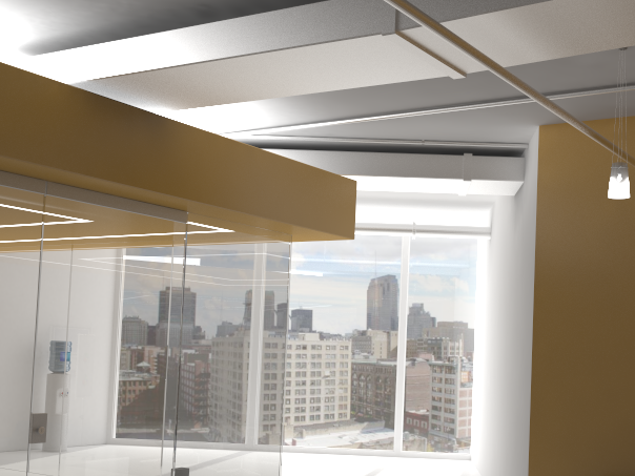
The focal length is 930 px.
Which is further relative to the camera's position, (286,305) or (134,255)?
(286,305)

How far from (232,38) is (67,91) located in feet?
5.26

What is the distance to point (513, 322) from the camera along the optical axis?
38.2ft

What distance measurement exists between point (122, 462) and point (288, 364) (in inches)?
378

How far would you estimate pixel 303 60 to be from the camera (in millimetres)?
6839

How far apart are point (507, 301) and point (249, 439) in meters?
4.30

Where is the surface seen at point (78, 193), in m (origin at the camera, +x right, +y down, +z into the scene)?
(-2.09, -0.38, 8.35)

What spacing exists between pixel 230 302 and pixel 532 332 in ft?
10.6

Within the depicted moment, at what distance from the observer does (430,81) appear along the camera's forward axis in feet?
28.8

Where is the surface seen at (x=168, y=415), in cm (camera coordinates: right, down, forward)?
(-146, 174, 913)

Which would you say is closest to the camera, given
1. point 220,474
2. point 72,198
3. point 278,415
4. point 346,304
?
point 72,198

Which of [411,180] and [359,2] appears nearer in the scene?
[359,2]

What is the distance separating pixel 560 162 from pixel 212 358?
4239 mm

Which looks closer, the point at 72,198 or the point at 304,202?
the point at 72,198

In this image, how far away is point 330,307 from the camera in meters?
18.2

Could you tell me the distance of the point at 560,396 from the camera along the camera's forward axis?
958cm

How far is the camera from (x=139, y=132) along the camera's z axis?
27.2ft

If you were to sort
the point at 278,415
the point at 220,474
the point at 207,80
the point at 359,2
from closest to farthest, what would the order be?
the point at 359,2 < the point at 207,80 < the point at 220,474 < the point at 278,415

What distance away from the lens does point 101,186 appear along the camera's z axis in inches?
324

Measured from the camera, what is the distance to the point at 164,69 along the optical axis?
731cm

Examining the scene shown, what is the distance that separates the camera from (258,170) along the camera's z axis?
9605 mm

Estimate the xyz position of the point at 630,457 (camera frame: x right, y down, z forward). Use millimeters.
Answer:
(3140, 2202, 9082)

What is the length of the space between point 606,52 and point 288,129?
13.4 ft
